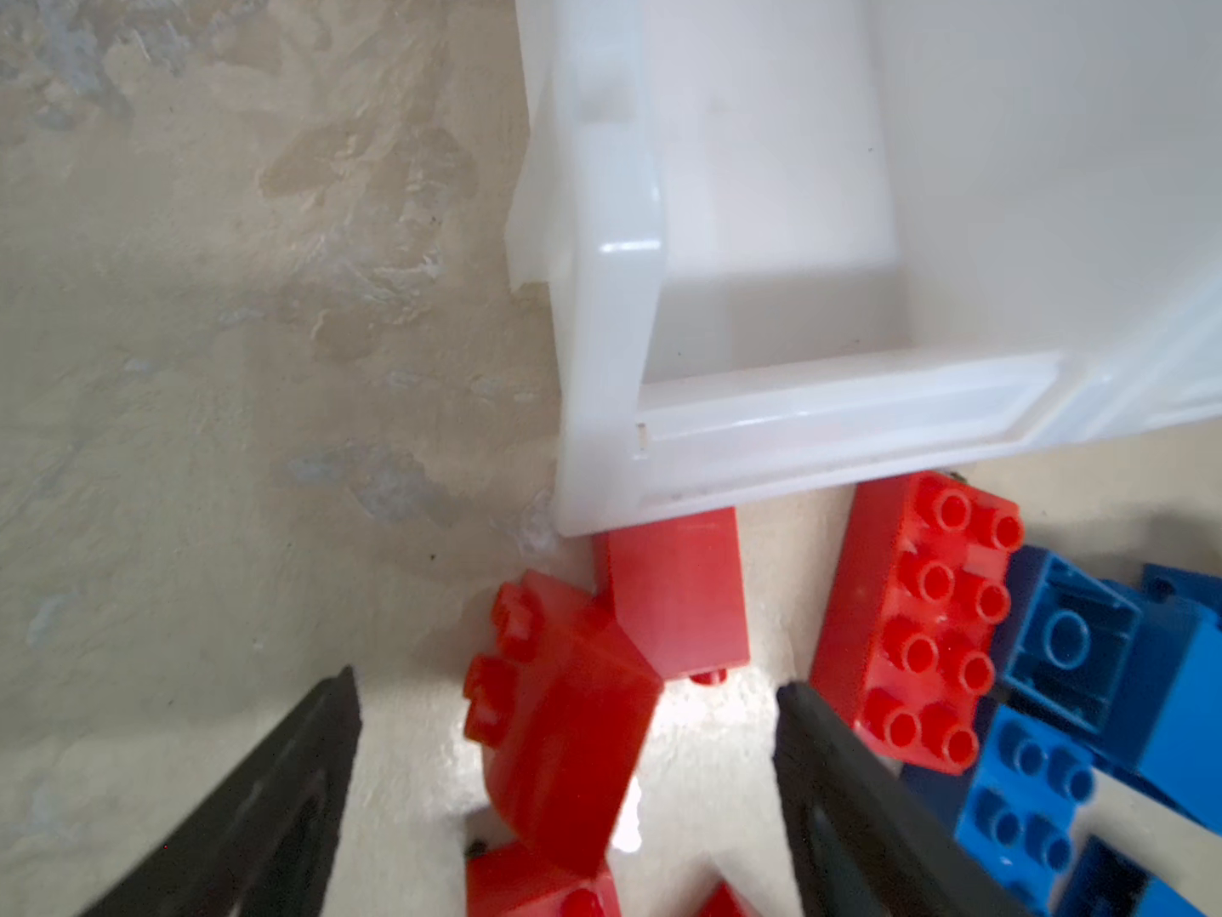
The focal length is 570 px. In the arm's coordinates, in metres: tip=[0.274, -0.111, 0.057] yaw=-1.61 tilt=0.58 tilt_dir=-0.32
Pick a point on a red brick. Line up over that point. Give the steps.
Red brick: pixel (556, 745)
Going straight down, the gripper lands at: (557, 702)
Gap right in the image ≈ -0.001 m
Gap up in the image ≈ -0.007 m
Image right, in the arm's axes = (cos(yaw), sin(yaw)) = (cos(-1.61), sin(-1.61)) = (-0.039, -0.999)
Image up, in the arm's axes = (-sin(yaw), cos(yaw)) = (0.999, -0.039)
Move = gap right × image right + gap up × image up = -0.001 × (-0.039, -0.999) + (-0.007) × (0.999, -0.039) = (-0.007, 0.001) m
Goal = tip + move = (0.274, -0.111) + (-0.007, 0.001) = (0.267, -0.110) m
Distance to move = √((-0.007)² + 0.001²) = 0.007 m
Lined up before moving (within 0.02 m)? 0.007 < 0.02, so yes
